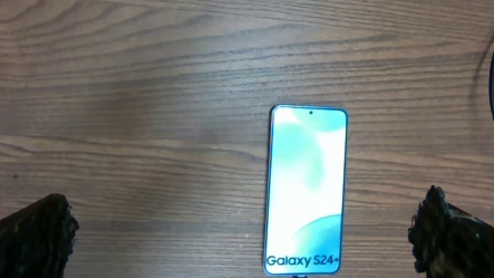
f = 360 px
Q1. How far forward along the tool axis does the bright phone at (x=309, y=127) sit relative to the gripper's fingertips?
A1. about 22.2 centimeters

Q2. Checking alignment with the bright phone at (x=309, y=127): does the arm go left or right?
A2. right

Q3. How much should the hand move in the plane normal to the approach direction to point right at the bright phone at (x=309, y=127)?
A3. 5.7 centimeters to the right, then 11.3 centimeters down

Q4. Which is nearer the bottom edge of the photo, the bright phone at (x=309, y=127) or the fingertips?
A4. the fingertips

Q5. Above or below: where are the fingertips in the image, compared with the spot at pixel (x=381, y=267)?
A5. above

